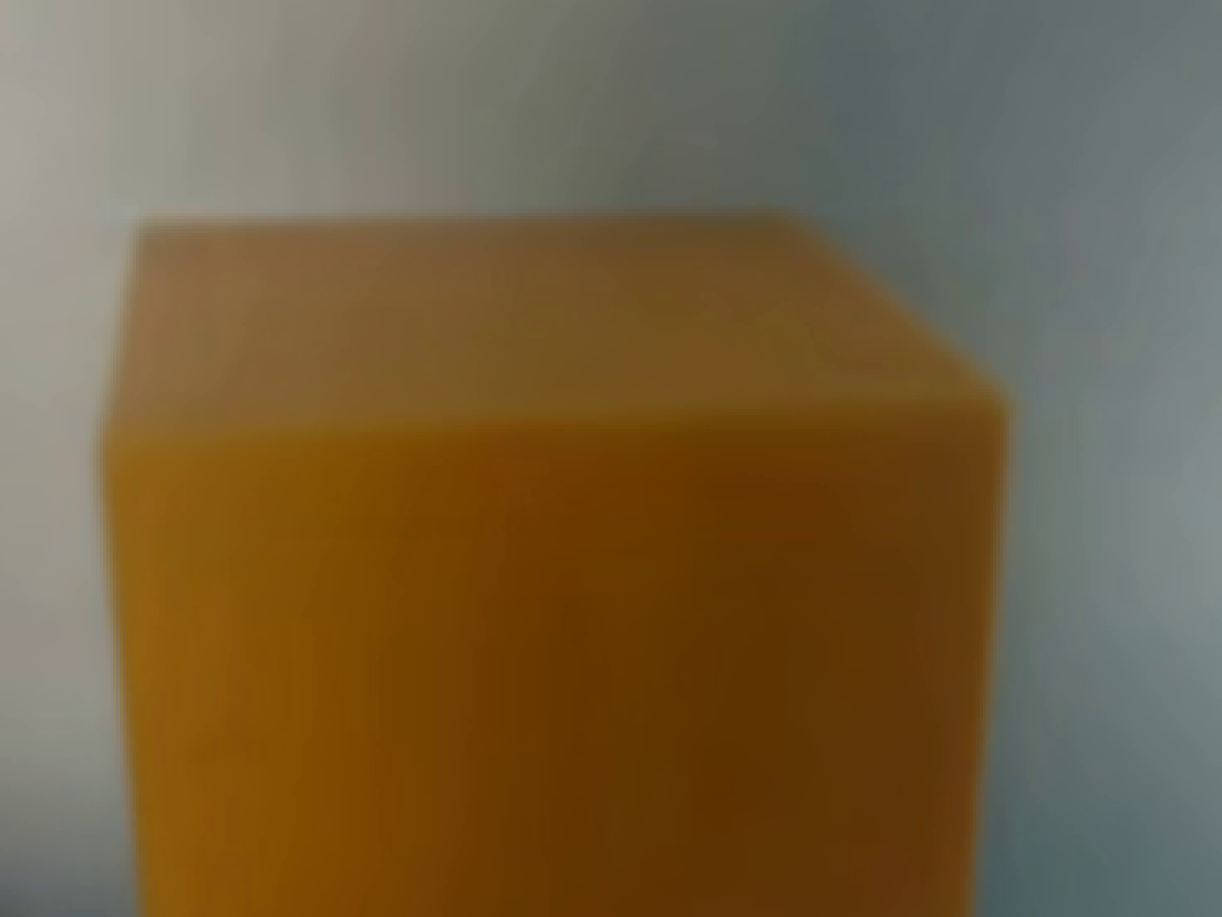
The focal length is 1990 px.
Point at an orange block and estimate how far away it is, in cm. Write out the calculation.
Location: (552, 553)
Edges: (128, 720), (985, 705)
Size in pixels = sqrt((985 - 128)^2 + (720 - 705)^2) = 857 px
Actual size ≈ 4.3 cm
Distance = focal length * actual size / size in pixels = 1990 * 4.3 / 857 = 10.0 cm
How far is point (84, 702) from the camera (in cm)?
12.6
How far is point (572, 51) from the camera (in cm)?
11.8
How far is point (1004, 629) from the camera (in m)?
0.142
